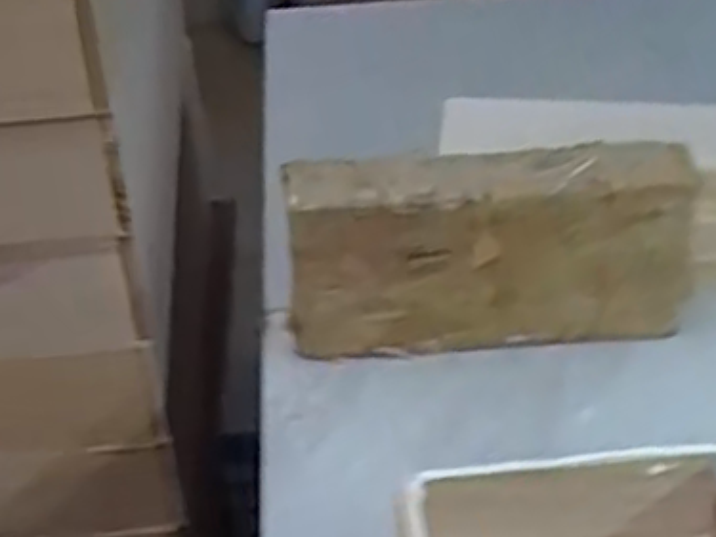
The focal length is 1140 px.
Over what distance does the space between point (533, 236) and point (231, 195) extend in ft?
2.228

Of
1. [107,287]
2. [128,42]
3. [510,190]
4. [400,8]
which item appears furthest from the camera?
[400,8]

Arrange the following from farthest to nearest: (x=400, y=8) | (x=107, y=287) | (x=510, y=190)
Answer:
1. (x=400, y=8)
2. (x=107, y=287)
3. (x=510, y=190)

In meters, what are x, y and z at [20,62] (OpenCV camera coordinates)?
(-0.191, -0.117, 0.644)

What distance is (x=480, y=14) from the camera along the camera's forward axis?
916 millimetres

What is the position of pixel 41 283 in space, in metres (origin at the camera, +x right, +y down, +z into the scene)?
(-0.169, 0.008, 0.612)

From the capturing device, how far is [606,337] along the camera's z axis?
2.016 feet

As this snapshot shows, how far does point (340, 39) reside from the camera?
2.878 ft

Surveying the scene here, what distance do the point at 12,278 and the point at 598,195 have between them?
0.308 metres

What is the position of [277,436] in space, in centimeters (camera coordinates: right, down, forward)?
(-4.0, 8.5, 57.9)

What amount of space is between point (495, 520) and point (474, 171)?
7.55 inches

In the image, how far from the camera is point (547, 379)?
0.601m

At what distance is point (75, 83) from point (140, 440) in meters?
0.217

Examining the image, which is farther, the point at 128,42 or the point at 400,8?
the point at 400,8

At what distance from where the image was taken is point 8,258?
0.596 m

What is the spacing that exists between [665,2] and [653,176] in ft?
1.196

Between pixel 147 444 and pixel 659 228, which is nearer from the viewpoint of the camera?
pixel 659 228

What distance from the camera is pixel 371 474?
56.0 cm

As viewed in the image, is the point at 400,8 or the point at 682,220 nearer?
the point at 682,220

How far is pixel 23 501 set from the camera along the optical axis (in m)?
0.717

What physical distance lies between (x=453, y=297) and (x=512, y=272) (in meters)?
0.033

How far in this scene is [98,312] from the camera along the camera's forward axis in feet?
2.080

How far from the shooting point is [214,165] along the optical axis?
3.793ft
